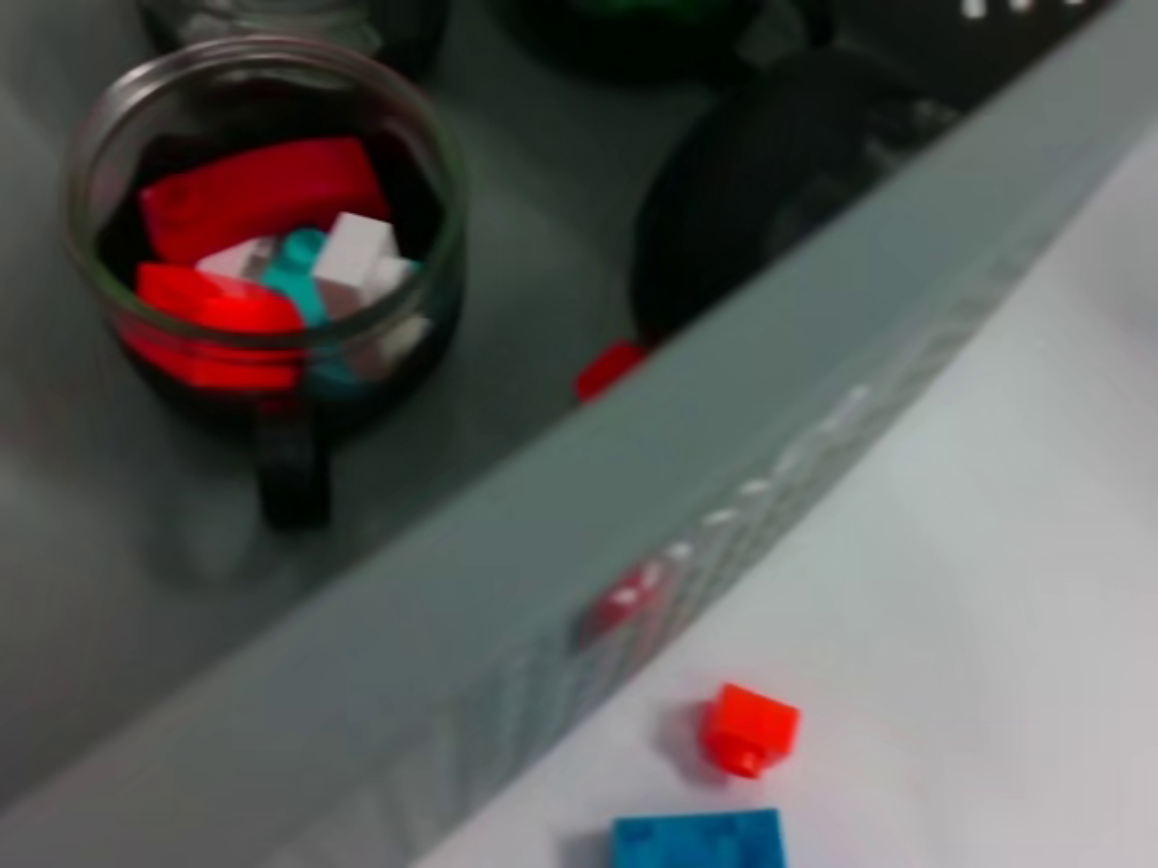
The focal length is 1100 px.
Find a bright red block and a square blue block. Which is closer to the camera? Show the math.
Bright red block: pixel (295, 185), depth ~ 23.3 cm
Square blue block: pixel (701, 839), depth ~ 20.8 cm
Depths: 20.8 < 23.3
Answer: square blue block
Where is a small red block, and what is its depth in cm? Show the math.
Location: (749, 727)
Edges: (707, 719), (789, 750)
Span in the image = sqrt((789 - 707)**2 + (750 - 719)**2) = 88 px
True span ~ 1.7 cm
Distance = focal length * true span / span in the image = 1100 * 1.7 / 88 = 21.2 cm
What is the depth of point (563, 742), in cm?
22.1
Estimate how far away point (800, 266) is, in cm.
8.6
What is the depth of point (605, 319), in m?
0.26
